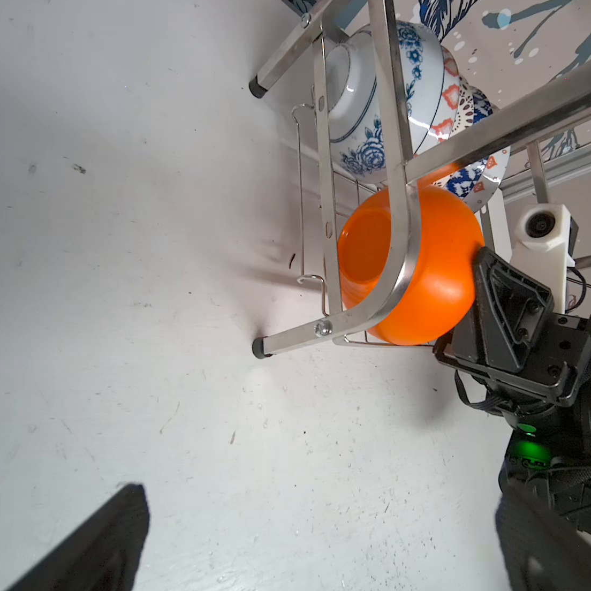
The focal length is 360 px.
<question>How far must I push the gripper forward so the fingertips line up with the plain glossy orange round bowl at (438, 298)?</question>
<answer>About 132 mm</answer>
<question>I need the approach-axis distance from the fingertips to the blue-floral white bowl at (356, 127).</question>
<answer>About 218 mm</answer>
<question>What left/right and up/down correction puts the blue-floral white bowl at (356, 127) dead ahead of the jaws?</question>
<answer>Right 29 mm and up 70 mm</answer>
